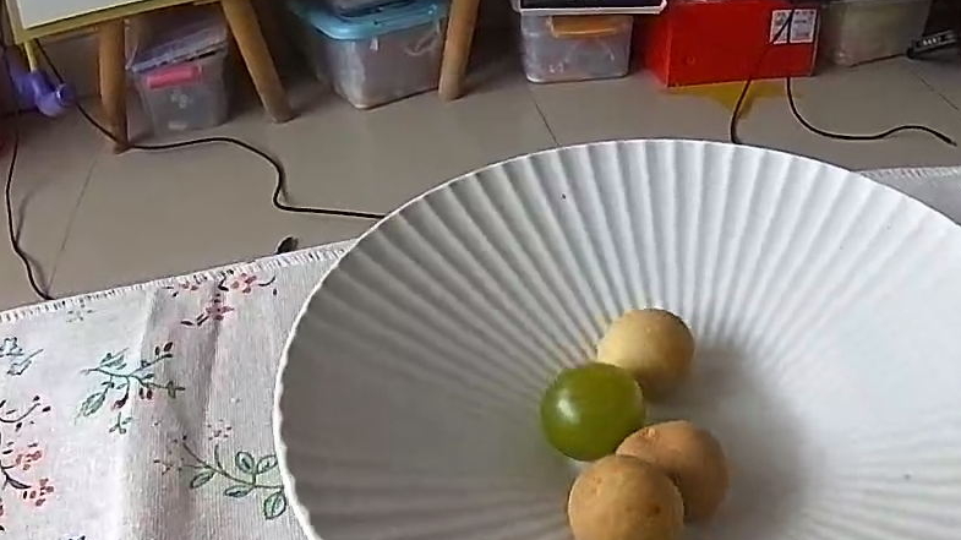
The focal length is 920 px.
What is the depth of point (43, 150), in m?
1.04
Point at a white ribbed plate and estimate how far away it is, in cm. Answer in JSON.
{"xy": [886, 388], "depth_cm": 24.7}
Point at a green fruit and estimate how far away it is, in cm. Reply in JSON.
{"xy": [594, 404], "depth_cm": 23.0}
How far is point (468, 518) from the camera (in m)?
0.21
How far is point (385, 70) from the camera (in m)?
1.08
